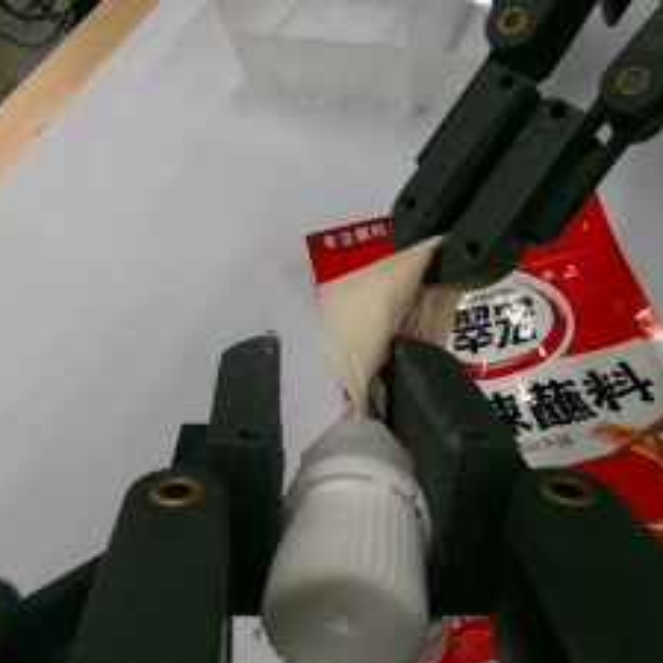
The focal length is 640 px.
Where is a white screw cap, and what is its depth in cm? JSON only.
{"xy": [346, 611], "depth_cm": 7.4}
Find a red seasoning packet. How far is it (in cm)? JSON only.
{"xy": [558, 340], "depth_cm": 31.2}
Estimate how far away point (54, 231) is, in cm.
42.2
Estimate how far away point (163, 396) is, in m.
0.339
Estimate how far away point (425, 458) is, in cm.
8.6
